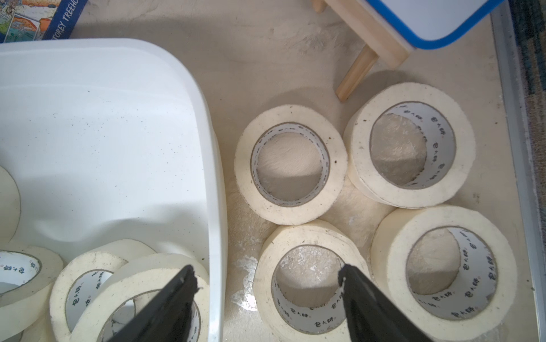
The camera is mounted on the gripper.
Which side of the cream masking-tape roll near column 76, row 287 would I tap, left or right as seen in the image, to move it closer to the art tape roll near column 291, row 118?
left
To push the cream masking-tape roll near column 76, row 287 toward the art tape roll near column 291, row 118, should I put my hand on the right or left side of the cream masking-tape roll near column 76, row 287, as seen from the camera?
left
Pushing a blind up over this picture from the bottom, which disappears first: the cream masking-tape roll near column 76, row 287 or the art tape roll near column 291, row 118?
the cream masking-tape roll
